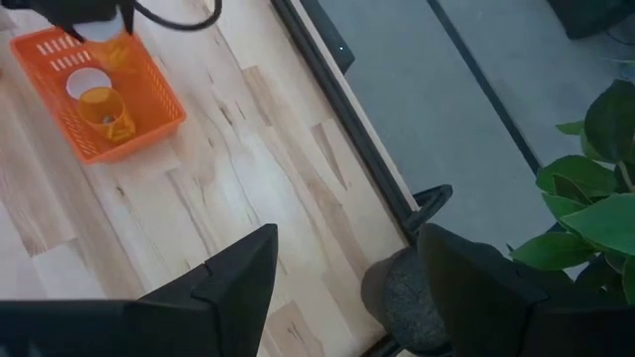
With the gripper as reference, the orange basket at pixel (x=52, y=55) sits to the left.
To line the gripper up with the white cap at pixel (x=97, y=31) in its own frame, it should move 22.3 centimeters to the left and 8.3 centimeters up.
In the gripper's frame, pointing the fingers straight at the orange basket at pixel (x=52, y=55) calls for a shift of 31.0 centimeters to the left and 6.2 centimeters up.
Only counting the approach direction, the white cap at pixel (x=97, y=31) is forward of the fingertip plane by 23.9 centimeters.
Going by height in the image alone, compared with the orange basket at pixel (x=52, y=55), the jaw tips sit lower.
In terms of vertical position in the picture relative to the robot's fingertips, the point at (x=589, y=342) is further down.
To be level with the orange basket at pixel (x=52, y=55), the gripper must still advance 28.6 centimeters.
